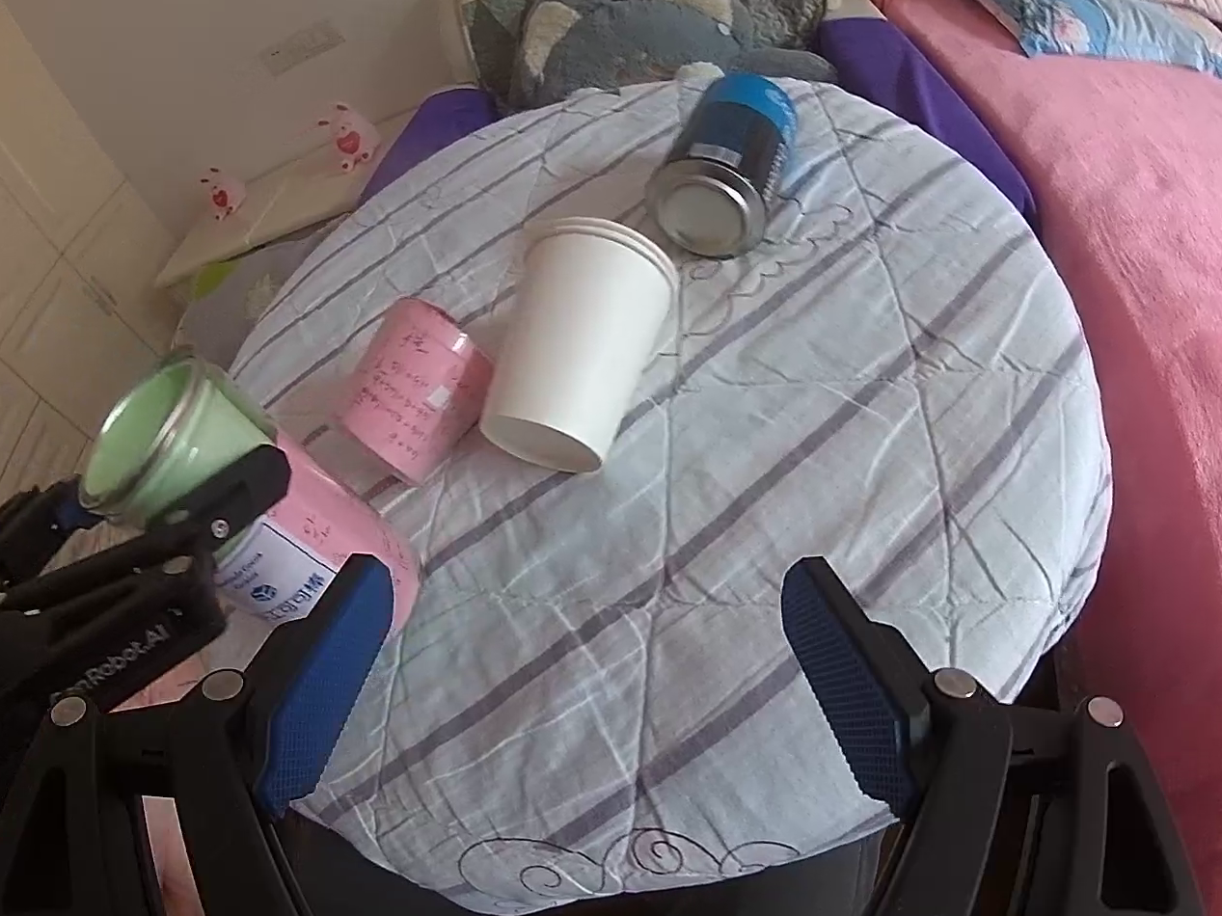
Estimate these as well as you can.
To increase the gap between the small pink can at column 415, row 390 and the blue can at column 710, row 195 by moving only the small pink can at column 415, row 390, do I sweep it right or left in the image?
Left

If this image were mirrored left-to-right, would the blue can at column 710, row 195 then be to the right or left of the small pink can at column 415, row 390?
Left

